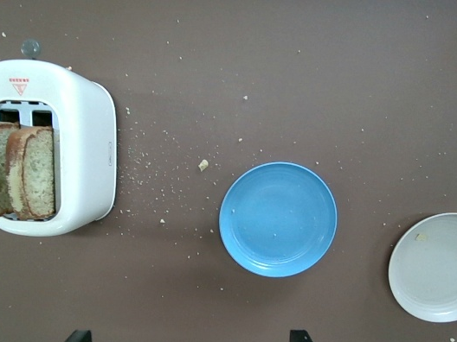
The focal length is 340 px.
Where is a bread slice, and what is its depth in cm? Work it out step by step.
Location: (30, 151)
Opposite edges: (29, 127), (31, 218)
Span in pixels = √((31 - 29)² + (218 - 127)²) = 91 px
Actual span ≈ 10.5 cm
Depth = focal length × actual span / span in pixels = 340 × 10.5 / 91 = 39.2 cm
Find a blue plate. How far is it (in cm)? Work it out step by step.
Location: (278, 212)
Opposite edges: (219, 219), (336, 219)
Span in pixels = 336 - 219 = 117 px
Actual span ≈ 19.6 cm
Depth = focal length × actual span / span in pixels = 340 × 19.6 / 117 = 57.0 cm
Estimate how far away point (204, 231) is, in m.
0.595
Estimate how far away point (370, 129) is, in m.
0.560
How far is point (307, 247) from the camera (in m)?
0.584
